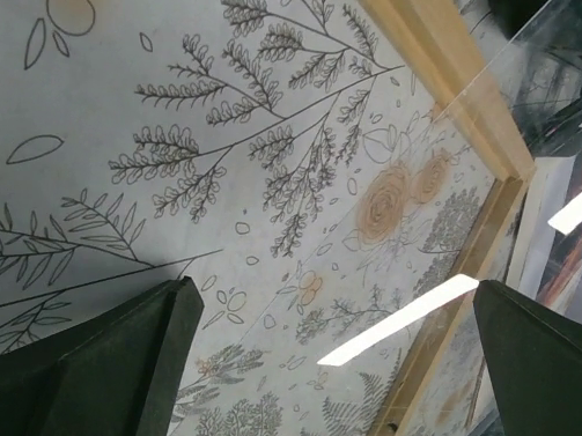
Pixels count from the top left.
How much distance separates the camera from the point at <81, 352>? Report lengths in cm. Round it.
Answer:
9 cm
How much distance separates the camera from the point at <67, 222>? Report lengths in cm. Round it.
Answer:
12 cm
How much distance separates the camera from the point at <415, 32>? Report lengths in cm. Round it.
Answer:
17 cm
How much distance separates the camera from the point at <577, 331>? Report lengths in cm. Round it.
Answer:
9 cm
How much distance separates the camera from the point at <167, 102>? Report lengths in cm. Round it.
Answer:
13 cm
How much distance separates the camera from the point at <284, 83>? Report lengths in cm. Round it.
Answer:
15 cm
